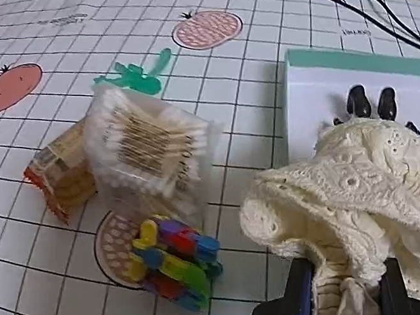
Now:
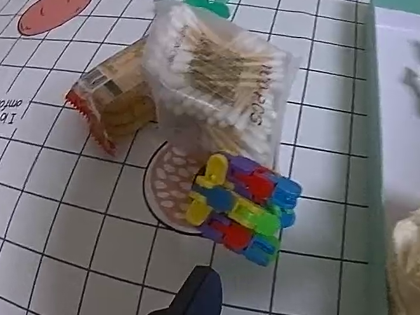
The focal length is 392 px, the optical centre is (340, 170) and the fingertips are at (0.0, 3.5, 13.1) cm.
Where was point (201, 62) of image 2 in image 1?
[130, 139]
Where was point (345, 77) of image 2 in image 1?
[265, 137]
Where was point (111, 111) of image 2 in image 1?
[62, 186]
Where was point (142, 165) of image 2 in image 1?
[92, 231]
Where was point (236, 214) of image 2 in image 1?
[166, 269]
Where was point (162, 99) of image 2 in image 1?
[100, 175]
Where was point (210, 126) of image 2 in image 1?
[143, 194]
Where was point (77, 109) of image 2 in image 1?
[34, 184]
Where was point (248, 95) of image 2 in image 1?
[173, 164]
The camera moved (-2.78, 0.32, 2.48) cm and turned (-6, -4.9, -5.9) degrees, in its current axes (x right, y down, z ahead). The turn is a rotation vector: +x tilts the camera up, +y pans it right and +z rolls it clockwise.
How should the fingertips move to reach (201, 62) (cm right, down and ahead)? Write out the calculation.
In image 1: (130, 139)
Lens distortion: too large to triangulate
Depth ≈ 16.6 cm
Right of the camera ≈ -6.4 cm
Down from the camera ≈ -5.0 cm
Offset = (right, down, depth) - fingertips = (-6.4, -5.0, 16.6) - (0.0, 3.5, 13.1) = (-6.4, -8.5, 3.5) cm
Between the fingers? no
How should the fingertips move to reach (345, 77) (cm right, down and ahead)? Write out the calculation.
In image 1: (265, 137)
Lens distortion: small
Without the rotation = (265, 137) rotated by (6, 4.9, 5.9) degrees = (304, 90)
Parallax in x = 304 - 345 = -41 px
Pixels from centre = 304 - 340 = -36 px
Depth = (focal length × move right - pixels from centre × move ahead) / parallax = (392 × (-2.78) - (-36) × 2.48) / (-41) = (-1089.76 - (-89.28)) / (-41) = -1000.48 / (-41) = 24.4 cm
Right of the camera = (x - centre x) × depth / focal length = (345 - 340) × 24.4 / 392 = 0.3 cm
Down from the camera = (y - centre y) × depth / focal length = (77 - 170) × 24.4 / 392 = -5.8 cm
Offset = (right, down, depth) - fingertips = (0.3, -5.8, 24.4) - (0.0, 3.5, 13.1) = (0.3, -9.3, 11.3) cm
Between the fingers? no
